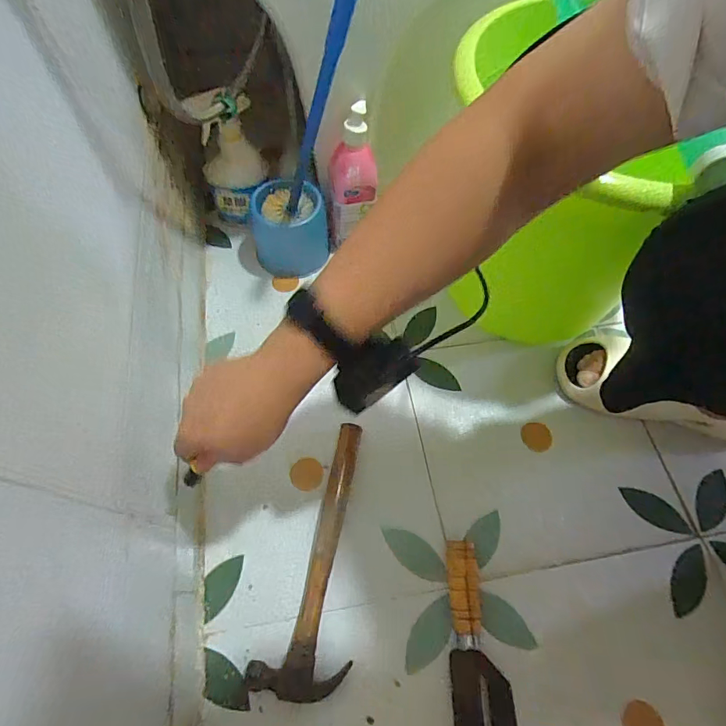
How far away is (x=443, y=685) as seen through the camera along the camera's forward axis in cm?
43.9

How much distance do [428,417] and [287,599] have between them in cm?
27.2

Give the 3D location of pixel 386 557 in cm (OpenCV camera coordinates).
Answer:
(2.6, 22.3, 49.7)

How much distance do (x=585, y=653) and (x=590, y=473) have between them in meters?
0.199

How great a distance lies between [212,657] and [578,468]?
472 mm

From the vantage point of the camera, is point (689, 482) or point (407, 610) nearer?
point (407, 610)

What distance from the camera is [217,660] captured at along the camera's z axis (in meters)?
0.440

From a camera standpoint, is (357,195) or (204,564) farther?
(357,195)

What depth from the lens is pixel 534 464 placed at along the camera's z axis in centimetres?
56.0

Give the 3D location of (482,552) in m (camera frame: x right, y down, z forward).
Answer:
(0.138, 0.219, 0.502)

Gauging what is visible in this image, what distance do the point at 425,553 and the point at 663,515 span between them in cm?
29.3

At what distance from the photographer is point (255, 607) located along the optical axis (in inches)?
18.34

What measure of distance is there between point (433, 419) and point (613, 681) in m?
0.329

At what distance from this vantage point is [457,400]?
0.589 m

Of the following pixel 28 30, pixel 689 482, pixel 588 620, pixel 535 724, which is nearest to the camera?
pixel 28 30

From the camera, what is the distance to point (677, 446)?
1.864ft

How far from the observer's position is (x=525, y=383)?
0.632m

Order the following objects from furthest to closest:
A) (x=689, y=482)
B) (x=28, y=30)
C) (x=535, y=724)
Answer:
1. (x=689, y=482)
2. (x=535, y=724)
3. (x=28, y=30)

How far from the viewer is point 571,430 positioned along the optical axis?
1.875 feet

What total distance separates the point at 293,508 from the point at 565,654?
1.084 ft

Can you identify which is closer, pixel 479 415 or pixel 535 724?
pixel 535 724

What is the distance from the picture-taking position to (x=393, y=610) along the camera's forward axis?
1.554ft

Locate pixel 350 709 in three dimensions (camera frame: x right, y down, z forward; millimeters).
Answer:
(-13, 339, 425)
